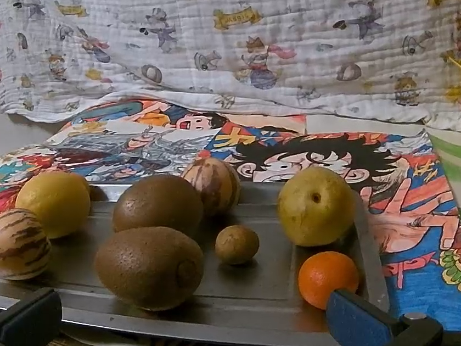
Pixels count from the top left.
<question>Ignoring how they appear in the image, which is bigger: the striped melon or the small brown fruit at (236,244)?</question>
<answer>the striped melon</answer>
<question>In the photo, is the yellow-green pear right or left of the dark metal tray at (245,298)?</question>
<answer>right</answer>
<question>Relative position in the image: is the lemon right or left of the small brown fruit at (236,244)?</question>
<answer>left</answer>
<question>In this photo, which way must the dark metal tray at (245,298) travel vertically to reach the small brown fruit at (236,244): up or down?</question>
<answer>up</answer>
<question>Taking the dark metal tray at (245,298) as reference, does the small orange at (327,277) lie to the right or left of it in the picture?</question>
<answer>right</answer>
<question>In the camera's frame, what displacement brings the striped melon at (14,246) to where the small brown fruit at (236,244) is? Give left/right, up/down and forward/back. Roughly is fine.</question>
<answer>right by 145 millimeters, then up by 1 millimeter, then forward by 16 millimeters</answer>
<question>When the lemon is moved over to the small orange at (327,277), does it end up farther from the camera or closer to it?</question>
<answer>closer</answer>
